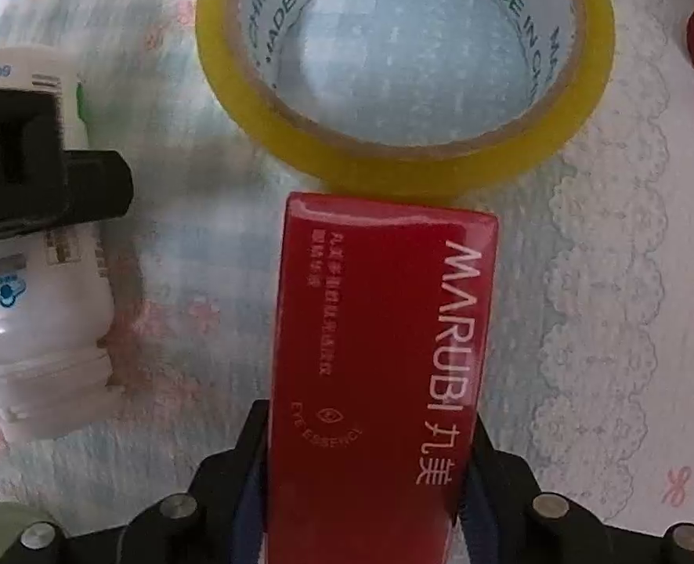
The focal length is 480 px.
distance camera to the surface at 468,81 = 0.115 meters
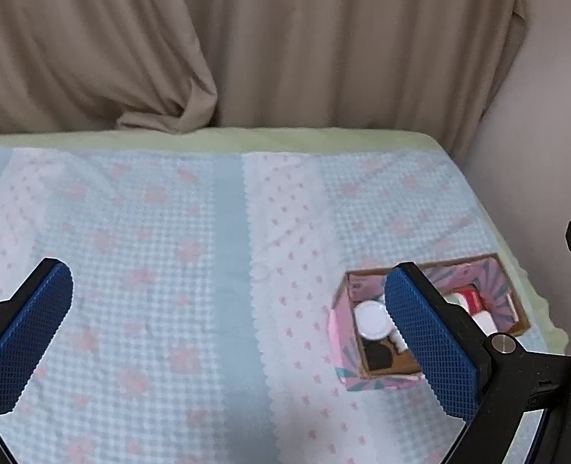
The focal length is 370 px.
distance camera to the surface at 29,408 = 0.409 meters
